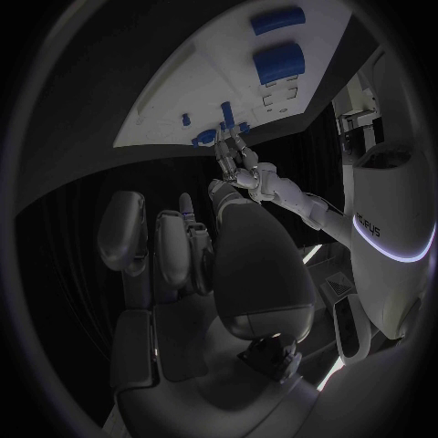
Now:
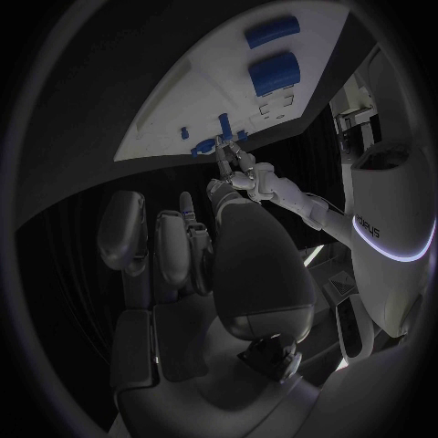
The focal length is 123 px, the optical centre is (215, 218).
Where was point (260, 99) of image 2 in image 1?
[264, 88]
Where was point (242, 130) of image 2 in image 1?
[244, 122]
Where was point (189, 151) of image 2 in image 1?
[190, 142]
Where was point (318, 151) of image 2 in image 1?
[319, 151]
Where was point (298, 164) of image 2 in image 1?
[299, 163]
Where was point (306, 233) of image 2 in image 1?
[305, 232]
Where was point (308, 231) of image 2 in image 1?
[308, 230]
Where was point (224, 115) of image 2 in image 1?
[227, 104]
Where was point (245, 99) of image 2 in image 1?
[249, 89]
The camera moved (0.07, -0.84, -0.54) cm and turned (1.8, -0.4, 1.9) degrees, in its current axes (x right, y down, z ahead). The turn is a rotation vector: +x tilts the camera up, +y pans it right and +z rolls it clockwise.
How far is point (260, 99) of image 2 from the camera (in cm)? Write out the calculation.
Match in image 1: (264, 88)
Lens distortion: too large to triangulate
Depth: about 16.2 cm
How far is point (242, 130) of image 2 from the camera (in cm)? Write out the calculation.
Match in image 1: (244, 122)
Lens distortion: too large to triangulate
Depth: about 31.5 cm
